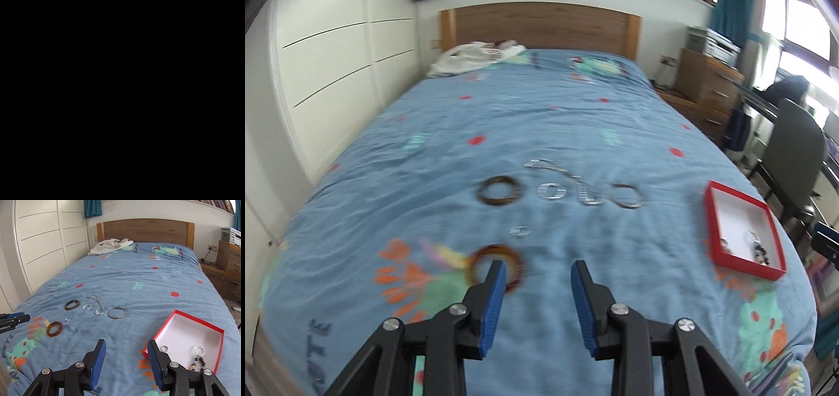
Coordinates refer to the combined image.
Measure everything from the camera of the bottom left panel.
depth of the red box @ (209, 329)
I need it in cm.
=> 30.2 cm, roughly.
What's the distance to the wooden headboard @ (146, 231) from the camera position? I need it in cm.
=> Looks like 156.2 cm.
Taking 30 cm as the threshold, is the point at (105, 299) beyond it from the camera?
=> Yes
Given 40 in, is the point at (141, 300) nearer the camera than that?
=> Yes
